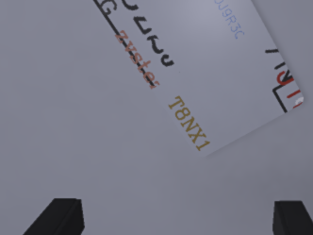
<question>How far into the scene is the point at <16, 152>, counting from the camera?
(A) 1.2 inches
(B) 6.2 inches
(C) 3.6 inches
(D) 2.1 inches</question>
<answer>(B)</answer>
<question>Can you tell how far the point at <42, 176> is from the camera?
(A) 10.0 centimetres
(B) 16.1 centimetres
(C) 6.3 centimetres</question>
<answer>(B)</answer>
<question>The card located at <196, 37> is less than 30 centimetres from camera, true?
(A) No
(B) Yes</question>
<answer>(B)</answer>
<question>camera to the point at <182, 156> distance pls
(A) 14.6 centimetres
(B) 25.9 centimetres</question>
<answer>(A)</answer>
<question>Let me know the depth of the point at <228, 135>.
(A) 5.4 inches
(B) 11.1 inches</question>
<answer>(A)</answer>
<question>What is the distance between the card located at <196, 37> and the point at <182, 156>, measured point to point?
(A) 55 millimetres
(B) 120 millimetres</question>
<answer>(A)</answer>
